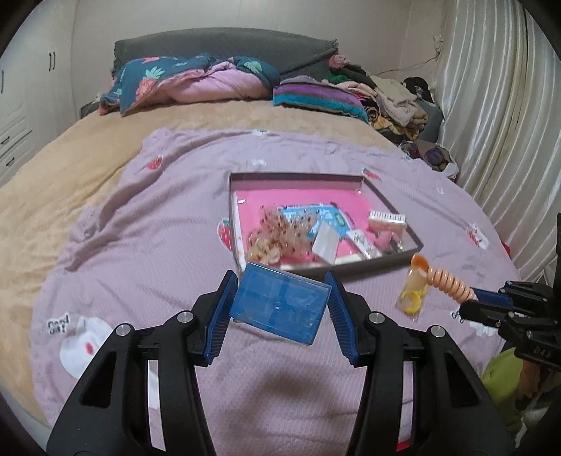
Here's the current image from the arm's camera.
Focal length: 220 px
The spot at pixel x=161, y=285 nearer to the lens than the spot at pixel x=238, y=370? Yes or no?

no

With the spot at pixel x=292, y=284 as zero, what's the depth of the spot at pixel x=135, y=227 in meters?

The gap is 0.198 metres.

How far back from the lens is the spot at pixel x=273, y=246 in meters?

Maybe 0.283 metres.

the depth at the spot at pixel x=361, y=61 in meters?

1.673 metres from the camera.

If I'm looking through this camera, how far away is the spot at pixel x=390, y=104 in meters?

Close to 1.449 metres.

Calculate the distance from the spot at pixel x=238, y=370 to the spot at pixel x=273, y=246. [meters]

The distance is about 0.161 metres.

